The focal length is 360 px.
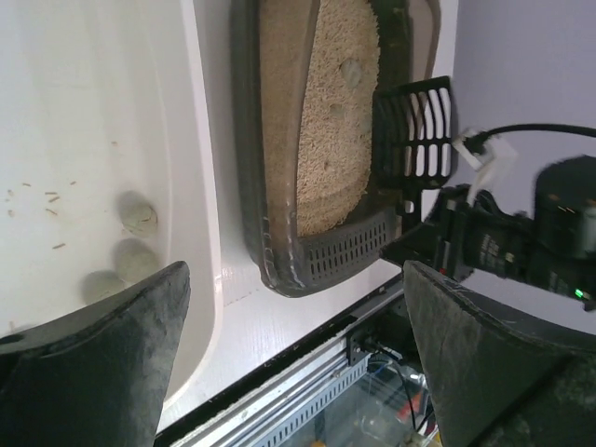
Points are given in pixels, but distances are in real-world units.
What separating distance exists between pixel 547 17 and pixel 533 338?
30.97 inches

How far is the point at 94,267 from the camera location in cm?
30.8

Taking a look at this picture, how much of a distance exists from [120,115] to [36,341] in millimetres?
268

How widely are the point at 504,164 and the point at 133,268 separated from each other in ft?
1.15

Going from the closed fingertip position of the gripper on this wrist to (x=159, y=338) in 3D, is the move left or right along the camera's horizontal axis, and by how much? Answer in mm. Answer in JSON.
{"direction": "left", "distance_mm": 44}

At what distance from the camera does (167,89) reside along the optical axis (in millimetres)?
265

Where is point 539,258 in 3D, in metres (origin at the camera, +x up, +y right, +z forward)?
(-0.029, 0.201, 0.302)

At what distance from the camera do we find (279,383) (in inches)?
20.41

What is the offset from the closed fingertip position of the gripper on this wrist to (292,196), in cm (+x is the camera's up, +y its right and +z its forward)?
(4.5, -0.5, 19.2)

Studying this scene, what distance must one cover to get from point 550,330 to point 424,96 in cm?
44.0

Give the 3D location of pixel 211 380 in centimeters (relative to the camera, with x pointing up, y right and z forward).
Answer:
(-18.6, -10.6, 42.9)

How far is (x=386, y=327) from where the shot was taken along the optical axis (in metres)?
0.65

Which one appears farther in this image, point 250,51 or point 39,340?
point 250,51

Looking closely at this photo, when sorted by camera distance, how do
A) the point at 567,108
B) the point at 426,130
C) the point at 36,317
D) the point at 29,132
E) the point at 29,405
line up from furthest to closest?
the point at 567,108
the point at 426,130
the point at 36,317
the point at 29,132
the point at 29,405

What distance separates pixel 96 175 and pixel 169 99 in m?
0.09

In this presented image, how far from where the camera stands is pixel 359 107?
47.8cm

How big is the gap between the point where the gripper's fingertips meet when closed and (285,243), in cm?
20.7

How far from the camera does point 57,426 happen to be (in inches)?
2.78

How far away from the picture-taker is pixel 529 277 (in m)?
0.31

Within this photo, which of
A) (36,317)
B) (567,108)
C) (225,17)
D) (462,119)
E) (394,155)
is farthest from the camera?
(462,119)

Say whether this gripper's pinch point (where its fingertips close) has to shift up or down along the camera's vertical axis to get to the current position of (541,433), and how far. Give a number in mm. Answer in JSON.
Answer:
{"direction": "down", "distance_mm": 21}

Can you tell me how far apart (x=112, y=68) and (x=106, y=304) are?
0.833 ft

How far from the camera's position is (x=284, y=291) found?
389 mm

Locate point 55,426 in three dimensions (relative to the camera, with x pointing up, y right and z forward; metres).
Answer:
(-0.040, -0.048, 0.070)

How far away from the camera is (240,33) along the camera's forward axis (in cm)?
31.3

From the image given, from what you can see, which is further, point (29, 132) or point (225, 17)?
point (225, 17)

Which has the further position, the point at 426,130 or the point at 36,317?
the point at 426,130
